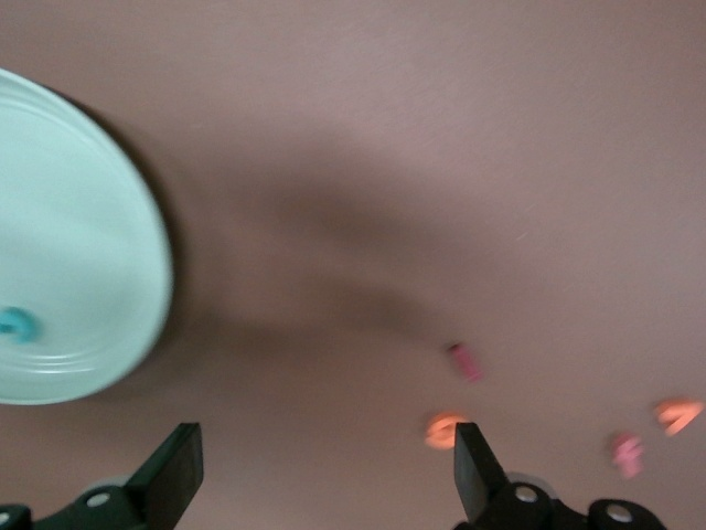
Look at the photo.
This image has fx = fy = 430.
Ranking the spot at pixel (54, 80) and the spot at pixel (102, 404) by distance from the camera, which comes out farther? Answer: The spot at pixel (102, 404).
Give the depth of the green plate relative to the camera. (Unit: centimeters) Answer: Around 25.8cm.
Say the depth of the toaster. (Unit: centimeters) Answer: I can't find the toaster in this picture.
